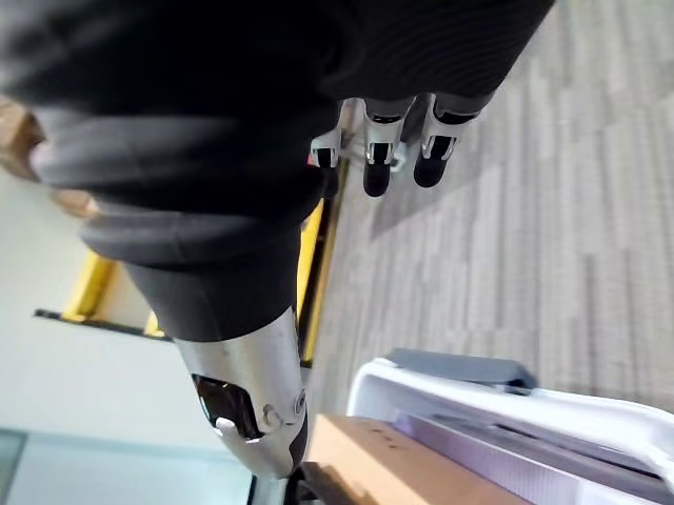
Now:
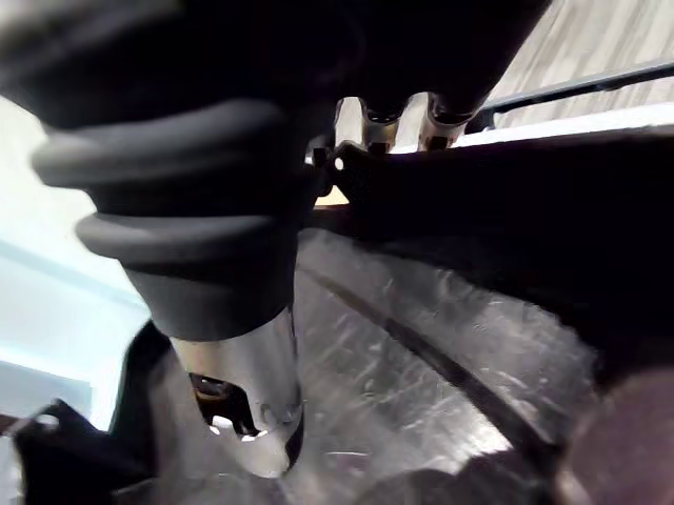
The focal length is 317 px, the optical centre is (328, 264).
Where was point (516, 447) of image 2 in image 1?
out of view
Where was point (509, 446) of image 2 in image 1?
out of view
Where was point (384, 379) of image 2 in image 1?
out of view
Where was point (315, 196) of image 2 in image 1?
on the gripper
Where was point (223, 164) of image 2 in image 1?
on the gripper
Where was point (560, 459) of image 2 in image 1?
out of view
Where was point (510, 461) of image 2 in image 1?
out of view
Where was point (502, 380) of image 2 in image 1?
out of view
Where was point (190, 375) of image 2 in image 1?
on the gripper
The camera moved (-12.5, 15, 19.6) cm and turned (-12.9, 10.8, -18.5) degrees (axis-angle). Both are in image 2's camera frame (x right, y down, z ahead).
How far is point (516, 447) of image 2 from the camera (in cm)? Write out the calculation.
In image 1: out of view, so can't triangulate
Estimated depth ~ 9.2 cm
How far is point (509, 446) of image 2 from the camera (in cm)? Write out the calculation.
In image 1: out of view, so can't triangulate
Estimated depth ~ 9.3 cm
